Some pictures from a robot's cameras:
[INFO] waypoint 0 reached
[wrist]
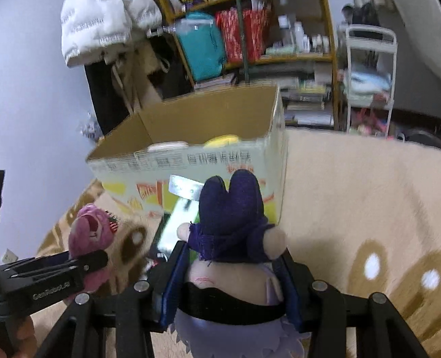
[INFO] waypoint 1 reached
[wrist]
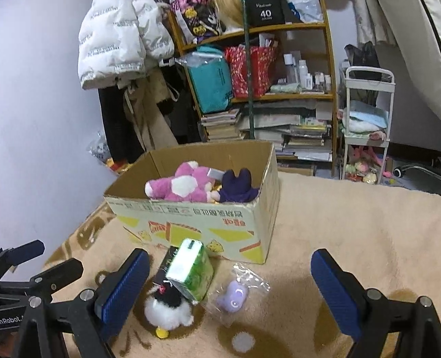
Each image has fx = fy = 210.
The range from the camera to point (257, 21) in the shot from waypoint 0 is 68.6 cm.
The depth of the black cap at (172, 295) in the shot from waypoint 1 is 22.1 cm.
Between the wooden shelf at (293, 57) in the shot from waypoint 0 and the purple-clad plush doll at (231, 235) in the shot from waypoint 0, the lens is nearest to the purple-clad plush doll.
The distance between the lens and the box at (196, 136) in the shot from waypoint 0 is 34.4 cm.
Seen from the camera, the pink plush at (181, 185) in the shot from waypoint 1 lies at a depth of 30.7 cm.
